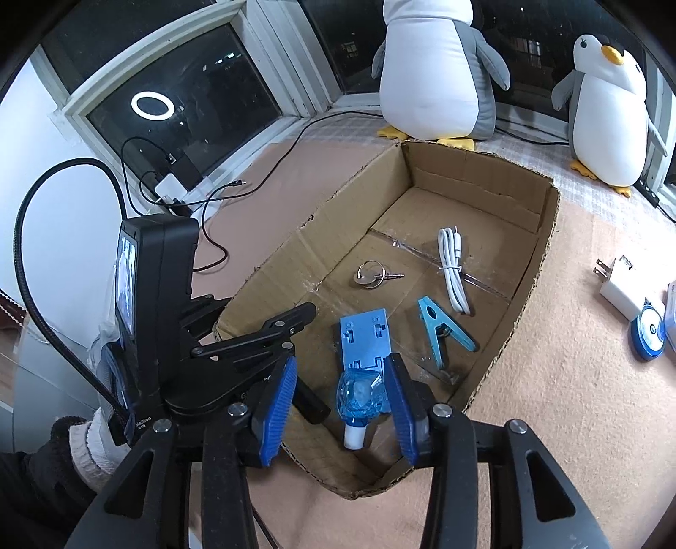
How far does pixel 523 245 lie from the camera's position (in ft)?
0.613

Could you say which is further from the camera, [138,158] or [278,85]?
[278,85]

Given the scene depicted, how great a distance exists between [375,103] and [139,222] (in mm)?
531

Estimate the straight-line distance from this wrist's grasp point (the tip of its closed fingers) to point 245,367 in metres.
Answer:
0.057

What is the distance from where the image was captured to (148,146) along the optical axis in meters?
0.315

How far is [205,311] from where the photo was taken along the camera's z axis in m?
0.189

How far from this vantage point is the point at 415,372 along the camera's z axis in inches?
6.82

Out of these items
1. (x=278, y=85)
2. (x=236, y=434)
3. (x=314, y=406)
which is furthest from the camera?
(x=278, y=85)

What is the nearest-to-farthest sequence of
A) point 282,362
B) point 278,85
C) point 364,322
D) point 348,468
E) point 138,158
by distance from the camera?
point 282,362 < point 348,468 < point 364,322 < point 138,158 < point 278,85

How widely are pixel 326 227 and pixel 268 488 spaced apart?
234 millimetres

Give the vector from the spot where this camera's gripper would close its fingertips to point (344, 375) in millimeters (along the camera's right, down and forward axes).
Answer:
(3, 23, 52)

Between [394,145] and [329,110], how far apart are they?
412mm

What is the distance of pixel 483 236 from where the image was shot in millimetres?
208

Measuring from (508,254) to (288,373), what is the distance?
199mm

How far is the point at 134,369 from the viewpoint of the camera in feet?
0.290

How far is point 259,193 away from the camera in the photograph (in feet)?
1.293

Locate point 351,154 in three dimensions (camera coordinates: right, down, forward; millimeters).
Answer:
(19, -214, 362)

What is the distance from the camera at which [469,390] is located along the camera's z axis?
0.121 metres

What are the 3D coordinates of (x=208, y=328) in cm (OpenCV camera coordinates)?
(-10.6, 2.9, 19.1)

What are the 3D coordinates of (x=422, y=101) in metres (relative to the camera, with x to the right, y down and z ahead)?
(0.109, -0.251, 0.263)

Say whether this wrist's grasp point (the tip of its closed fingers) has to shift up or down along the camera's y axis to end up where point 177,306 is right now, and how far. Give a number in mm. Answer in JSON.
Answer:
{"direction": "up", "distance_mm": 30}

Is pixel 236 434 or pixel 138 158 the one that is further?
pixel 138 158

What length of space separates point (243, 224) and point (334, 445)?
1.059 ft

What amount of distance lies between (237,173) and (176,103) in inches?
8.50

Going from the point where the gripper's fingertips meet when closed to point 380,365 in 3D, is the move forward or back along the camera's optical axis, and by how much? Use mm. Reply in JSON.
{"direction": "forward", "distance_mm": 48}

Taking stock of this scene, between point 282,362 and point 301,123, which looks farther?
point 301,123

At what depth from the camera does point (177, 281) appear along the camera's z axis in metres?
0.098
